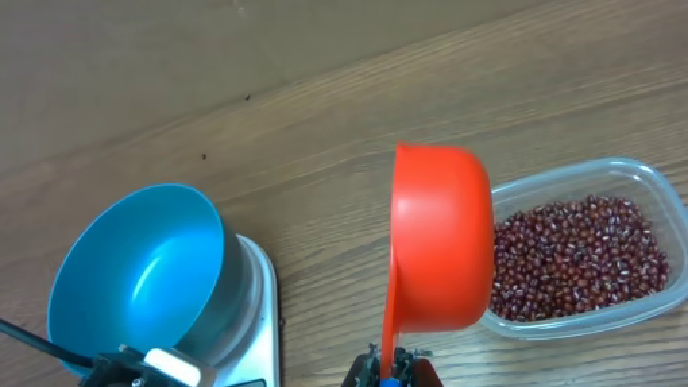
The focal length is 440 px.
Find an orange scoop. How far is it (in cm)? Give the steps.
Pixel: (440, 279)
Endpoints: (390, 260), (492, 267)
Size in the image = √((492 − 390)² + (267 − 260)²) = 102 px
Physical size ≈ 2.3 cm
Distance = focal length × physical size ÷ size in the image = 440 × 2.3 ÷ 102 = 9.9 cm
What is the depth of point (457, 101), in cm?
48.5
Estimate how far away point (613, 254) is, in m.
0.323
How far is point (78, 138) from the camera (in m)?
0.608
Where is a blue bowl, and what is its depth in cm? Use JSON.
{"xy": [149, 281], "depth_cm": 42.6}
